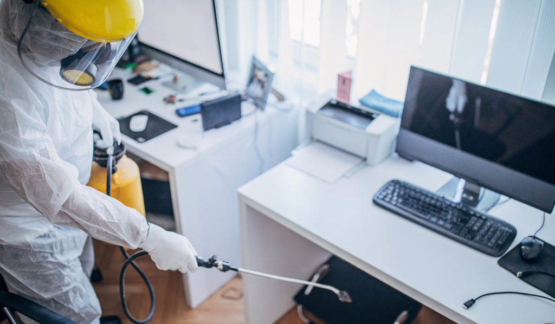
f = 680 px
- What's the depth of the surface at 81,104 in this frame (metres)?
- About 1.93 m
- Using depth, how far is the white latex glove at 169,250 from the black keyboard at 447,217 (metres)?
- About 0.80 m
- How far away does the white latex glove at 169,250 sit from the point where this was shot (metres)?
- About 1.87 m
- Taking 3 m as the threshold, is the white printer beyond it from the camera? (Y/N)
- N
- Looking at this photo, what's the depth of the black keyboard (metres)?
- About 1.98 m
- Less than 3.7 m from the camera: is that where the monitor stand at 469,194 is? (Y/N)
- Y
